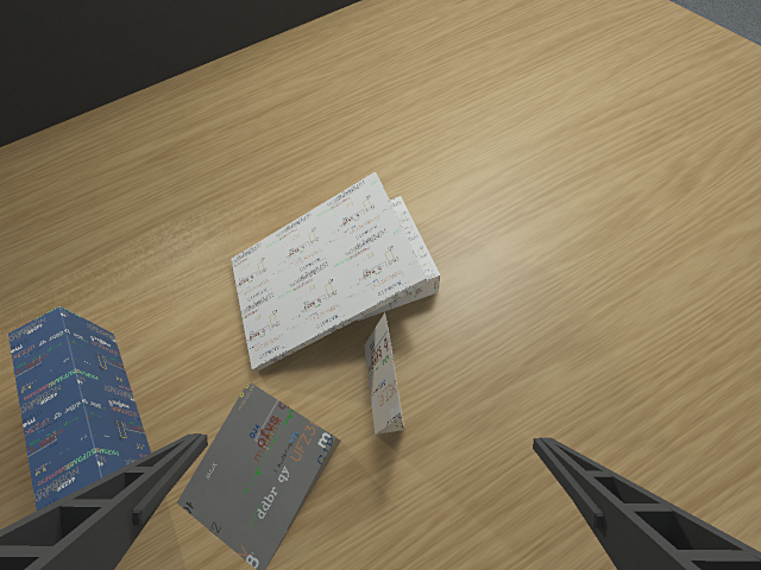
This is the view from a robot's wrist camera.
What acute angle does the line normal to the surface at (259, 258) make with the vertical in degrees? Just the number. 18
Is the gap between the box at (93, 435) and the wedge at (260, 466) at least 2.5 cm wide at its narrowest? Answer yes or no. No
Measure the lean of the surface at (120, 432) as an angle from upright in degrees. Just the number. 0
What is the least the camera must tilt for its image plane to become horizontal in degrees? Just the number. 29
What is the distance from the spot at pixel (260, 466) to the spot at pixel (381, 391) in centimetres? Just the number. 13.7
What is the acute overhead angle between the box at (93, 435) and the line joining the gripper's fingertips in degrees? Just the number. 57
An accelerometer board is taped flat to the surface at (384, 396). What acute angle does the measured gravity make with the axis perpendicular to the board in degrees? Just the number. 69
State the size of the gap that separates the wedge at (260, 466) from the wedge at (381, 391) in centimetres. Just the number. 3.5
